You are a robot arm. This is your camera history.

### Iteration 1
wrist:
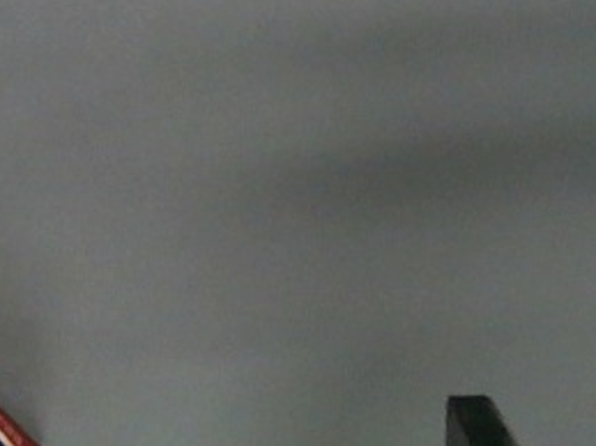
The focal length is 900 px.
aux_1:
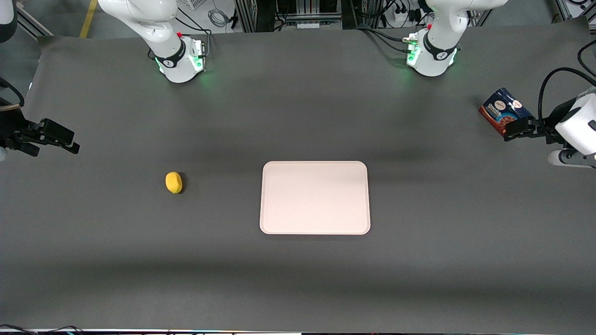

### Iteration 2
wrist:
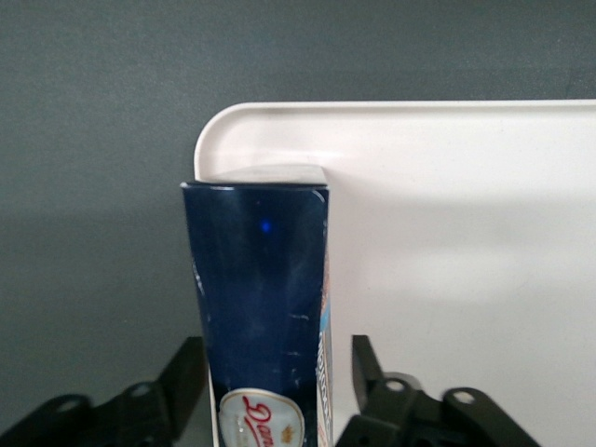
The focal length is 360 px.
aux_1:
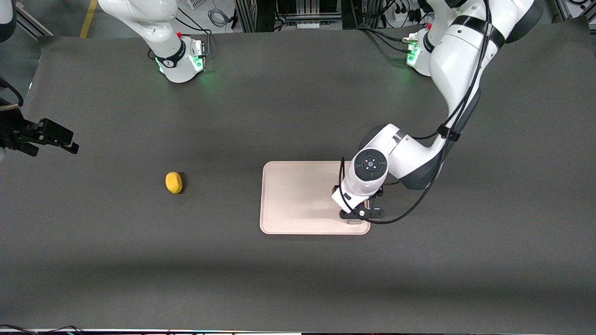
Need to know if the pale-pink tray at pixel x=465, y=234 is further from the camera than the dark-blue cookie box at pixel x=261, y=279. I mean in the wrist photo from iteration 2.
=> Yep.
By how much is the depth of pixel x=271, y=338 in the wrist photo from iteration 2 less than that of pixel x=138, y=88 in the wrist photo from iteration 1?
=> 16.0 inches.
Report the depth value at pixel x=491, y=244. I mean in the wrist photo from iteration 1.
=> Around 23.4 inches.
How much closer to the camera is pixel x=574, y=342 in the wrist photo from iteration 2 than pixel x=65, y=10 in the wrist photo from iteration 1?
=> 10.5 inches.
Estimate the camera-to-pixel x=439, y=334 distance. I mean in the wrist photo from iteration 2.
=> Around 9.3 inches.
